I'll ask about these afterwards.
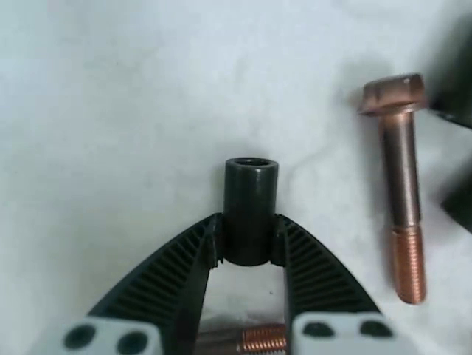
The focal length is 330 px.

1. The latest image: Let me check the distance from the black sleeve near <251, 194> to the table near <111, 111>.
6.5 centimeters
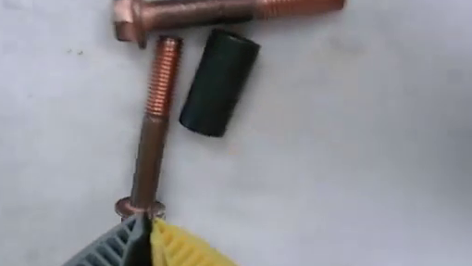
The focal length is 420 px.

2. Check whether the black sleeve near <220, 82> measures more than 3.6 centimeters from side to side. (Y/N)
N
